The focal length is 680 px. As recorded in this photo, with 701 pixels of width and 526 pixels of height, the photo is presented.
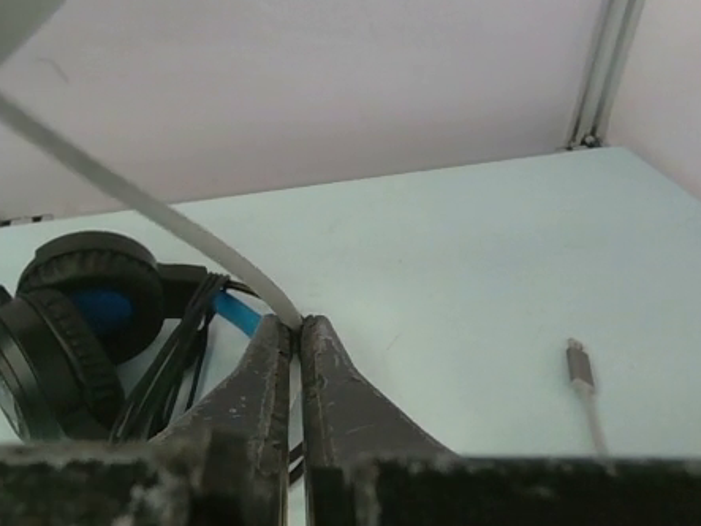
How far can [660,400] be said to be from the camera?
493 millimetres

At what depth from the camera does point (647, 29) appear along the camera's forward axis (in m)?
0.758

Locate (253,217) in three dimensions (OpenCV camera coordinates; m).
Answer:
(-0.093, -0.043, 0.645)

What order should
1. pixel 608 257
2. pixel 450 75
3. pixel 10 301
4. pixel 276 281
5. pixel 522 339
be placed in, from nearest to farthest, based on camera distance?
pixel 10 301
pixel 522 339
pixel 276 281
pixel 608 257
pixel 450 75

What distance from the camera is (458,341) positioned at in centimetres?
52.8

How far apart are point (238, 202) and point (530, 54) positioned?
0.379 metres

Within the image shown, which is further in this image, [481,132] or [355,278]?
[481,132]

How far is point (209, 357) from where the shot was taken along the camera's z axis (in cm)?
49.6

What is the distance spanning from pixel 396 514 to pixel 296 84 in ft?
2.327

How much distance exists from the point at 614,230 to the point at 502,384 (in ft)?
0.818

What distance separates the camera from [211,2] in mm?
632

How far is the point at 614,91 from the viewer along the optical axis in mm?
819

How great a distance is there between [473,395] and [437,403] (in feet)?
0.091

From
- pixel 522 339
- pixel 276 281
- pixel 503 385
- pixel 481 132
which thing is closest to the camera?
pixel 503 385

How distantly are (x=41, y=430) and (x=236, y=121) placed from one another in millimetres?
419

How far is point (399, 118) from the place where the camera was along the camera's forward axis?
2.549 feet

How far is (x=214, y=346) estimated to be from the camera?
0.504 m

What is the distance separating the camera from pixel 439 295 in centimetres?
57.1

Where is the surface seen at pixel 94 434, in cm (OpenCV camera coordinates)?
(-14.4, 9.6, 37.3)

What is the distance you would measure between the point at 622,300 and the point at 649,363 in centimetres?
7.3

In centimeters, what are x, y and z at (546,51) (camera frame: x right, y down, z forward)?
(22.2, -24.1, 78.9)

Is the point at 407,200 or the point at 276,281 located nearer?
the point at 276,281

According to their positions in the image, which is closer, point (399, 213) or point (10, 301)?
point (10, 301)
